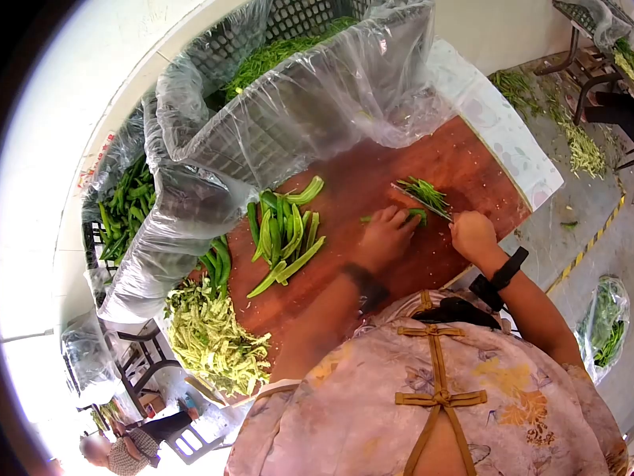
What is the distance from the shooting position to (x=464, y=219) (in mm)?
346

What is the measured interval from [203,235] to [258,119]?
0.26m

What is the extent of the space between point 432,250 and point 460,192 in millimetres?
143

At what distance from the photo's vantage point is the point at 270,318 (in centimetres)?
55.1

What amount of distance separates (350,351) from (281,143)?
383mm

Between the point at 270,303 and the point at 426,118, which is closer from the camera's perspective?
the point at 426,118

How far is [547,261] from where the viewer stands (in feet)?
2.93

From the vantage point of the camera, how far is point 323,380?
232mm

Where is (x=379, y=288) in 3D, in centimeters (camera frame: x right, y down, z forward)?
(11.4, 9.3, 42.9)

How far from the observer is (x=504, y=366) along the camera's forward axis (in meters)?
0.16

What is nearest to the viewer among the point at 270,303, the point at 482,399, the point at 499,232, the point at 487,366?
the point at 482,399

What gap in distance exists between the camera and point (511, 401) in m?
0.12

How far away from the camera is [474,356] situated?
19.0cm

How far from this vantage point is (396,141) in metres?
0.45

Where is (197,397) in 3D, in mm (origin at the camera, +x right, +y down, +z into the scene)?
(-956, 1136, 1365)

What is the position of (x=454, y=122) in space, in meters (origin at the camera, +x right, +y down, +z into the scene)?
(0.313, -0.286, 0.467)

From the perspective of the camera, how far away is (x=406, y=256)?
46.1cm

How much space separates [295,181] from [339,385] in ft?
1.45

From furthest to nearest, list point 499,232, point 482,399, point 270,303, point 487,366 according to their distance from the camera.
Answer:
point 270,303, point 499,232, point 487,366, point 482,399

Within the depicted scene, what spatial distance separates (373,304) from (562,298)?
1.41 metres

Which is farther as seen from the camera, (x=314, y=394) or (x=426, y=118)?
(x=426, y=118)

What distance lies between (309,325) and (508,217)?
0.47 m
